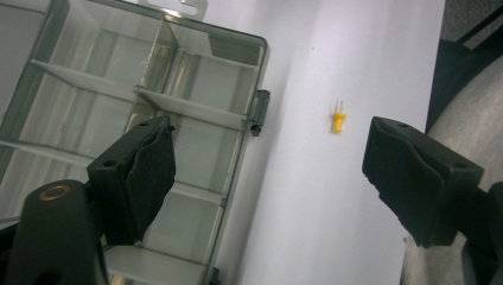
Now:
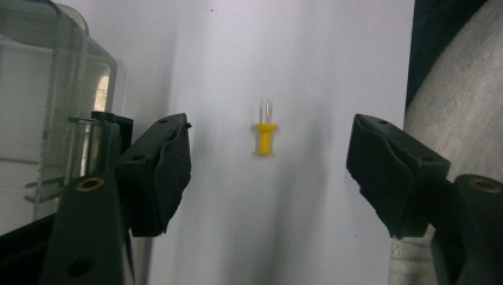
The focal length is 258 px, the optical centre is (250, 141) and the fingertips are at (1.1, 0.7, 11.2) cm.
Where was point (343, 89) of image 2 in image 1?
[387, 98]
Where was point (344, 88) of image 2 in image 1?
[387, 97]
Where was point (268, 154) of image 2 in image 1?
[338, 132]
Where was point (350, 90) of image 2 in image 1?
[391, 99]
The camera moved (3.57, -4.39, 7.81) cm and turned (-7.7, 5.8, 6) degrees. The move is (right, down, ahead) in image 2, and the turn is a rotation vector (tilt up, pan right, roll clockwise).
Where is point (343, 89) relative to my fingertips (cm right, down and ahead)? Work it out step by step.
Same point in image 1: (387, 98)
Lens distortion: small
Corrected for the turn = (387, 98) rotated by (7.7, -5.8, -6) degrees = (352, 51)
Shift in y = 51 - 89 = -38 px
Pixels from centre = 51 - 141 = -90 px
Depth = (focal length * move down - pixels from centre * move ahead) / shift = (258 * (-4.39) - (-90) * 7.81) / (-38) = (-1132.62 - (-702.9)) / (-38) = -429.72 / (-38) = 11.3 cm
Right of the camera = (x - centre x) * depth / focal length = (343 - 250) * 11.3 / 258 = 4.1 cm
Down from the camera = (y - centre y) * depth / focal length = (89 - 141) * 11.3 / 258 = -2.3 cm
Offset = (right, down, depth) - fingertips = (4.1, -2.3, 11.3) - (1.1, 0.7, 11.2) = (3.0, -3.0, 0.1) cm
Would the fingertips close on that exact spot? no
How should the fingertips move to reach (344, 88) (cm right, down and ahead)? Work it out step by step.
Same point in image 1: (387, 97)
Lens distortion: small
Corrected for the turn = (387, 97) rotated by (7.7, -5.8, -6) degrees = (352, 50)
Shift in y = 50 - 88 = -38 px
Pixels from centre = 50 - 141 = -91 px
Depth = (focal length * move down - pixels from centre * move ahead) / shift = (258 * (-4.39) - (-91) * 7.81) / (-38) = (-1132.62 - (-710.71)) / (-38) = -421.91 / (-38) = 11.1 cm
Right of the camera = (x - centre x) * depth / focal length = (344 - 250) * 11.1 / 258 = 4.0 cm
Down from the camera = (y - centre y) * depth / focal length = (88 - 141) * 11.1 / 258 = -2.3 cm
Offset = (right, down, depth) - fingertips = (4.0, -2.3, 11.1) - (1.1, 0.7, 11.2) = (2.9, -3.0, -0.1) cm
Would the fingertips close on that exact spot? no
